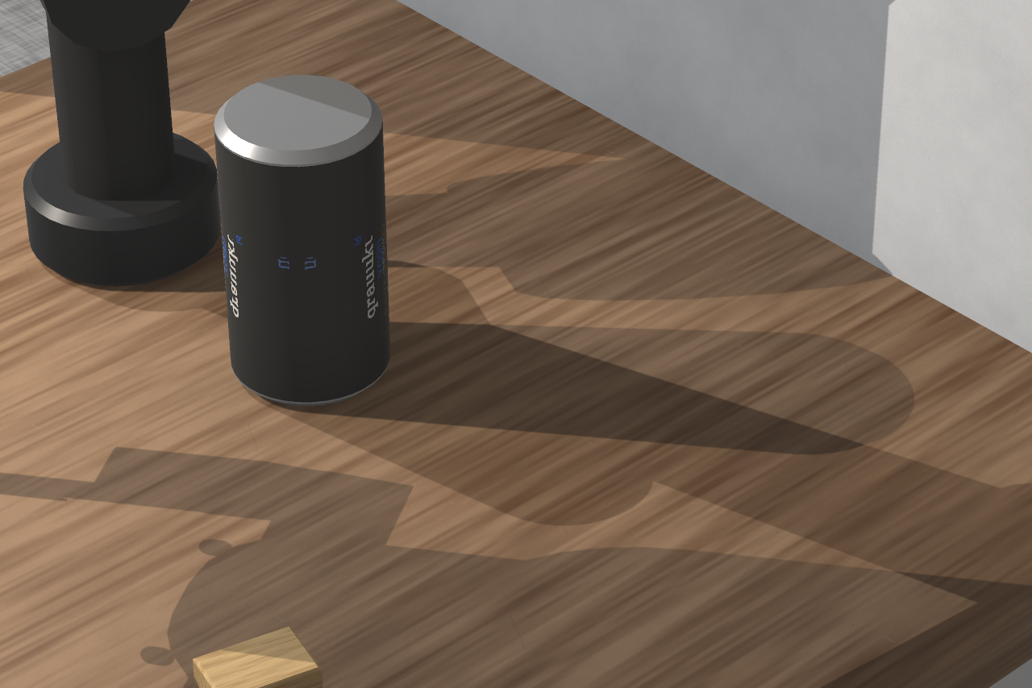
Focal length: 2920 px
Checking: how far is the can at [304, 238] from the surface at [645, 146] in metres? 0.27 m
Please give distance of the surface at [13, 507] from the surface at [120, 166]. I need it in metres. 0.18 m
How far off is the surface at [120, 166] from whoever took this picture in metres? 1.24 m
2 m: is the can at [304, 238] farther than that from the camera? No
Is distance camera to the surface at [913, 220] smaller than 0.87 m? No
I need to know: is the surface at [19, 62] over 1 m from the camera? Yes
